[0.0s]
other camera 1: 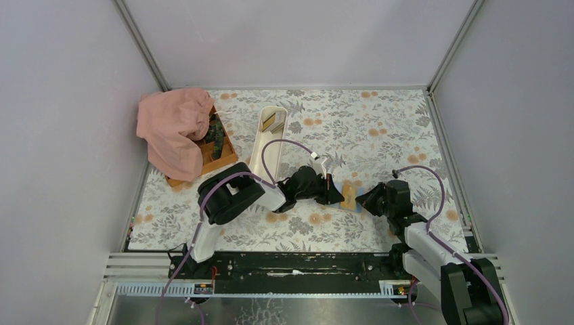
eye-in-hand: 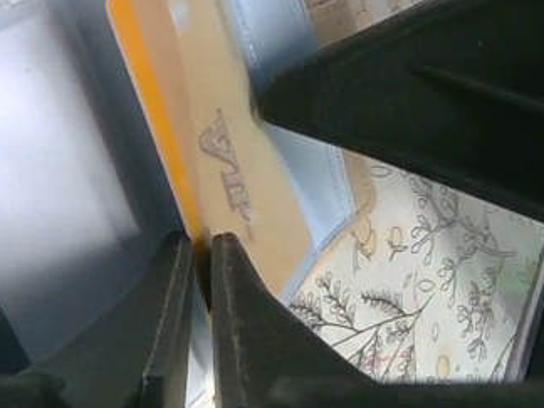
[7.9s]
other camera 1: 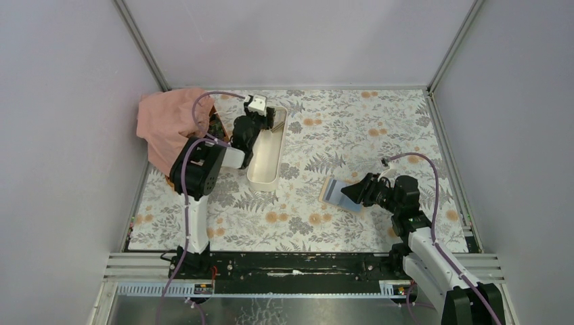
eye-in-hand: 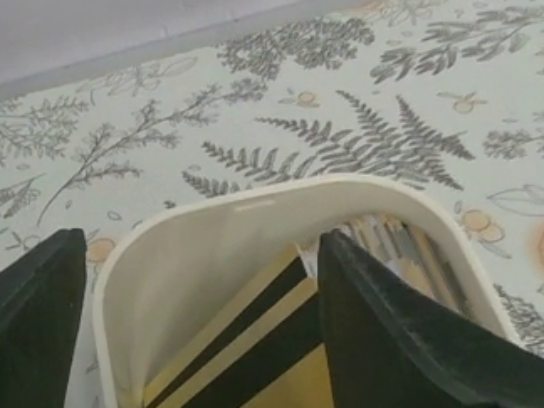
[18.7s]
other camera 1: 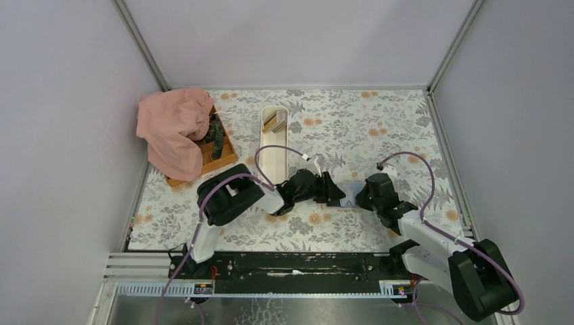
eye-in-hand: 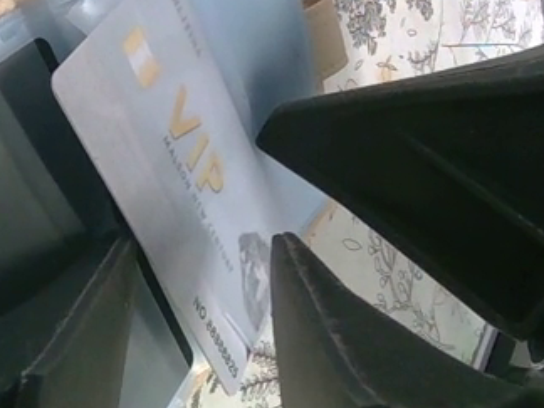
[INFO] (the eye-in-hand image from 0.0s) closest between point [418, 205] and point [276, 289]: point [276, 289]
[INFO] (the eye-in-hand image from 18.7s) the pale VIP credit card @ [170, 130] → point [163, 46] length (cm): 1.8
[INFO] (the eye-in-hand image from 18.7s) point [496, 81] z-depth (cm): 16.6
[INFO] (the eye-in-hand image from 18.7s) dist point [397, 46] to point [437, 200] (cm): 12.3
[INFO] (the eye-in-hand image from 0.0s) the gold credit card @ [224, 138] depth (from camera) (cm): 16.2
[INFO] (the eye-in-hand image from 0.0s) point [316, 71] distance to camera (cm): 16.9
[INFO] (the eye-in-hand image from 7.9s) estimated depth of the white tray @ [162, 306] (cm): 23.6
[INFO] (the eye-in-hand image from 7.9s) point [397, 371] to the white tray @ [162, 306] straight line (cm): 15.1
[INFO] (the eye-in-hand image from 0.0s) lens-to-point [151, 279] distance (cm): 11.3
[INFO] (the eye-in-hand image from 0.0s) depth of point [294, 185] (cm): 19.3
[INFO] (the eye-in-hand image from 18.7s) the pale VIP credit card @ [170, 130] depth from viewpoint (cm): 15.2
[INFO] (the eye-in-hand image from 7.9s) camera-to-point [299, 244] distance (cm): 22.1
